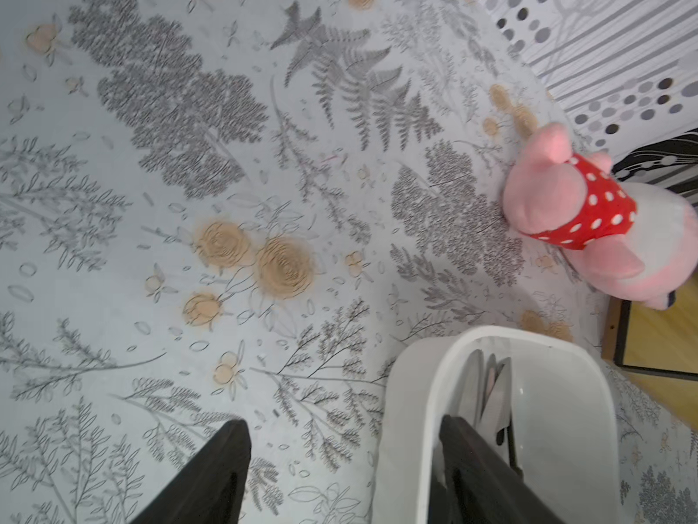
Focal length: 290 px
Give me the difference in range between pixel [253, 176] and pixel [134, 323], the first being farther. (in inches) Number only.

1.4

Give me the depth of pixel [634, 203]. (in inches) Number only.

10.2

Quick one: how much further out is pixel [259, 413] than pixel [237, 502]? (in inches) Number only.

3.5

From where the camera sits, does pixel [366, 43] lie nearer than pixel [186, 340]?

Nope.

